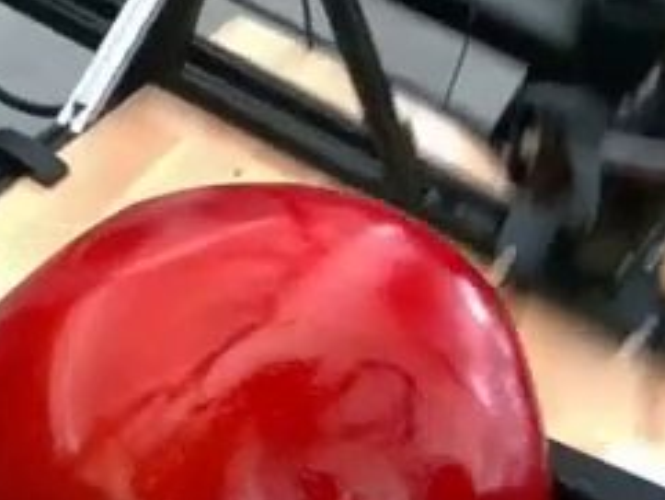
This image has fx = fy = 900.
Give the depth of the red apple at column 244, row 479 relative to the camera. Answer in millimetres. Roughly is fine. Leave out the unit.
72
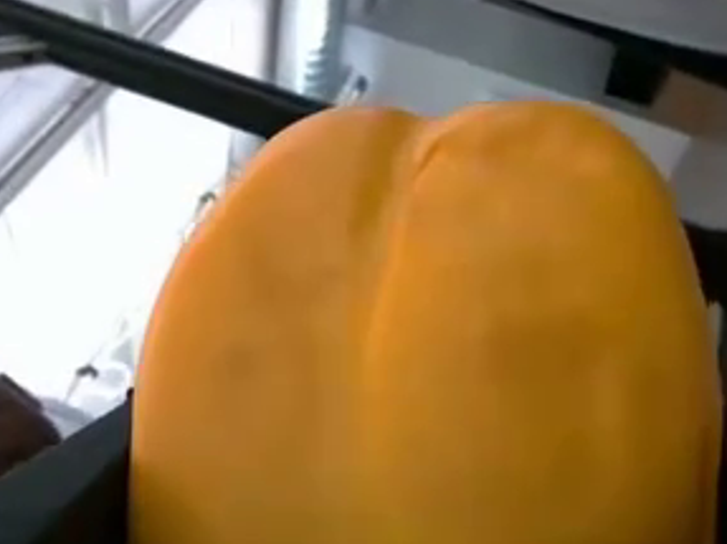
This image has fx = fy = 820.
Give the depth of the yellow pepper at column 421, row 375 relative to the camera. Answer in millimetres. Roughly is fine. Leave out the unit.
82
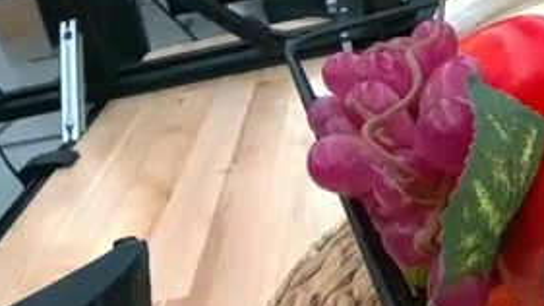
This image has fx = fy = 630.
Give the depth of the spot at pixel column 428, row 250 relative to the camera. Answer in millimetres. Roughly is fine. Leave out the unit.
171
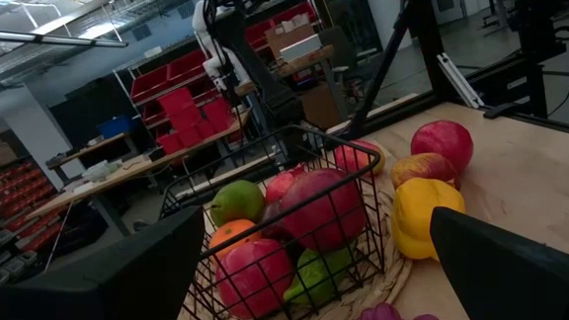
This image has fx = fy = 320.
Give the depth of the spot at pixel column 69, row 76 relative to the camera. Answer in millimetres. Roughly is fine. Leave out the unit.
4750
